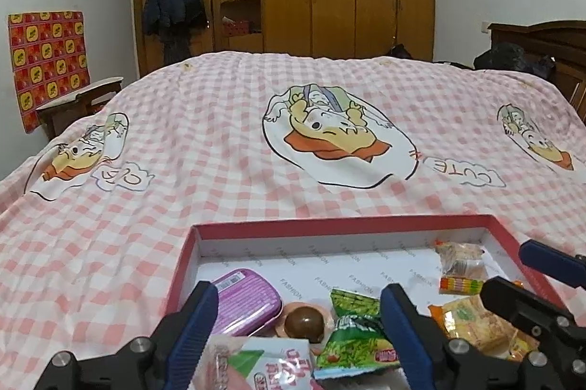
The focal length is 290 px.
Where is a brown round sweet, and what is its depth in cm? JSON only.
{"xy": [305, 322], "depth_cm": 16.6}
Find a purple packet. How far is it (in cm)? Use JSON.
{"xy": [250, 303], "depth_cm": 18.3}
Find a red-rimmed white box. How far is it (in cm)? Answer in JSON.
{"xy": [305, 258], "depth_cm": 24.5}
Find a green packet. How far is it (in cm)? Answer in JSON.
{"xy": [358, 346], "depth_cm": 14.4}
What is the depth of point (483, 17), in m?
1.474
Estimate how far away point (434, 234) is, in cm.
25.3
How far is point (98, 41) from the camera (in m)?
1.776
